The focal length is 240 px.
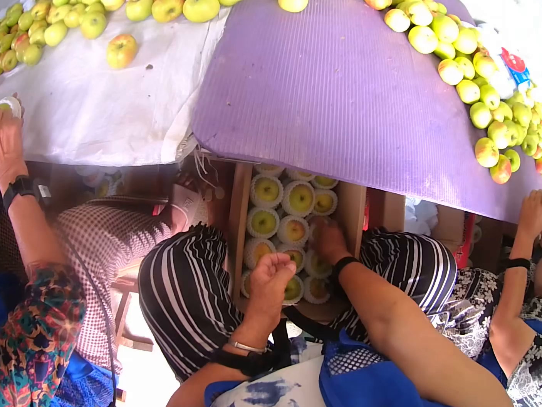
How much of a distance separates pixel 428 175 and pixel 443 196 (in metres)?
0.053

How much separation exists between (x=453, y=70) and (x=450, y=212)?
455mm

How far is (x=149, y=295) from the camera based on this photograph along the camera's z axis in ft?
0.863

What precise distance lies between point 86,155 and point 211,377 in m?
0.373

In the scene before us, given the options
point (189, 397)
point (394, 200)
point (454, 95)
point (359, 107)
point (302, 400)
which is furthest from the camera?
point (394, 200)

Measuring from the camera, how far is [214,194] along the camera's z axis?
0.644 meters

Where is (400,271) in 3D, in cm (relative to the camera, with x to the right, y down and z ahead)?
(23.7, 12.3, 37.4)

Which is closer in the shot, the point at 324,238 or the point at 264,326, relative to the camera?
the point at 264,326

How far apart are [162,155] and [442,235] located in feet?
2.659

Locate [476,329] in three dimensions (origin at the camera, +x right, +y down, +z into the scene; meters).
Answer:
(0.501, 0.305, 0.346)

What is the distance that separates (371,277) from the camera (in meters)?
0.360

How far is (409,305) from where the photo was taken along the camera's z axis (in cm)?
28.0

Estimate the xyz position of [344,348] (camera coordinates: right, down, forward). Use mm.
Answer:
(100, 197, 267)

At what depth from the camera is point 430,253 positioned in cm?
34.3

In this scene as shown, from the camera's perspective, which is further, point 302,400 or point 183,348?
point 183,348

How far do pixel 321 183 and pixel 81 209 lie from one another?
56.7 cm

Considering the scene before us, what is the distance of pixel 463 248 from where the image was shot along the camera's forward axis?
23.16 inches

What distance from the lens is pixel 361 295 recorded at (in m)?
0.351

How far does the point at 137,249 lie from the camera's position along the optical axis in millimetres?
384

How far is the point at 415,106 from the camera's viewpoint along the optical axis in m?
0.361

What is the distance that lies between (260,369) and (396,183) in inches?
13.74

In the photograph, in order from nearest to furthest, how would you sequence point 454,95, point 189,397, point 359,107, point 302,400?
point 302,400
point 189,397
point 359,107
point 454,95

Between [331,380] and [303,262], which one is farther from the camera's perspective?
[303,262]
